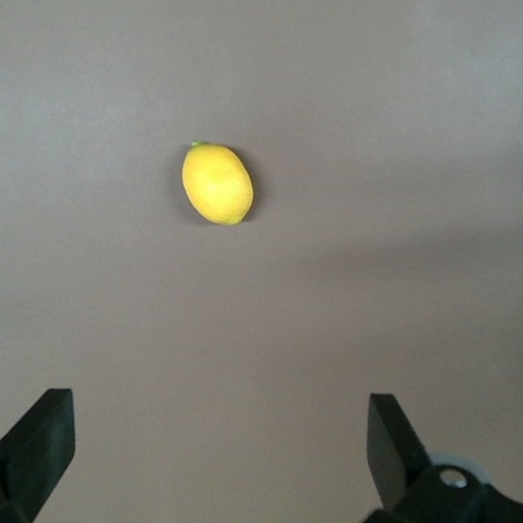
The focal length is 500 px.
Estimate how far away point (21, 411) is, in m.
0.58
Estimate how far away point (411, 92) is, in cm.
54.2
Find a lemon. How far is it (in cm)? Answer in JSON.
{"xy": [216, 177], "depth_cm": 49.7}
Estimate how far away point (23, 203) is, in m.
0.55
